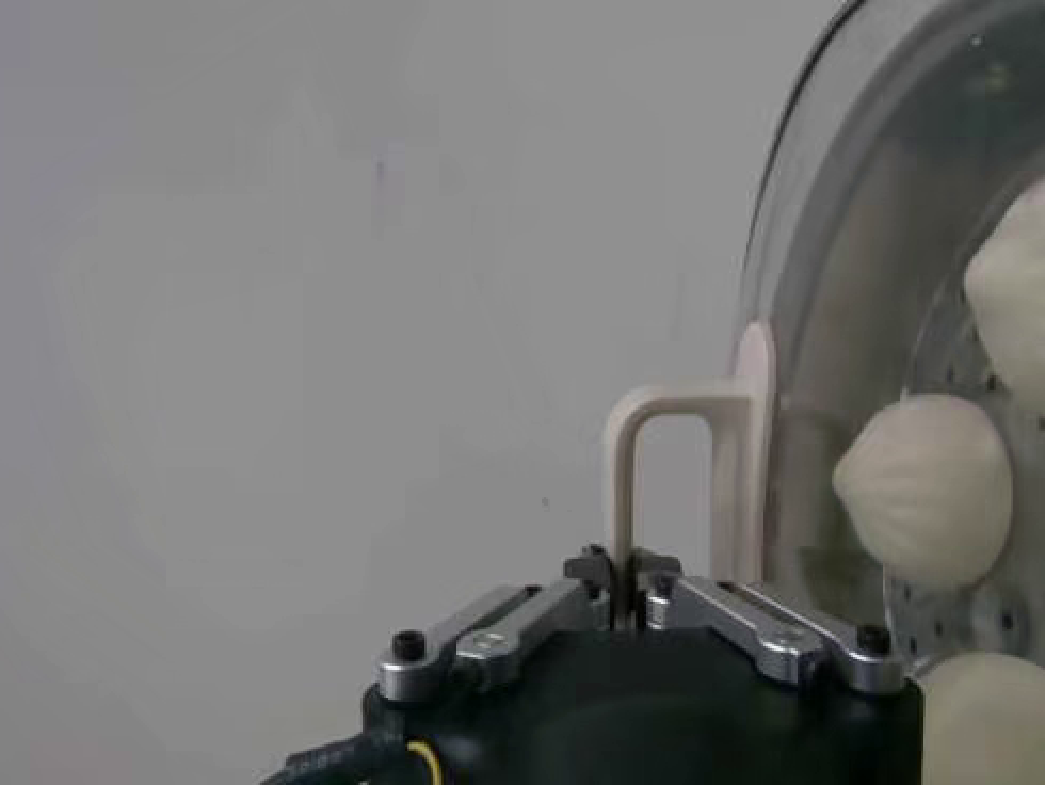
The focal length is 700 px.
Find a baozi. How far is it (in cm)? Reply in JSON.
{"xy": [924, 470], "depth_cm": 25.8}
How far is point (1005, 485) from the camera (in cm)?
24.6
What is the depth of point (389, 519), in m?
0.522
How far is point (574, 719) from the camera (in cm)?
13.3
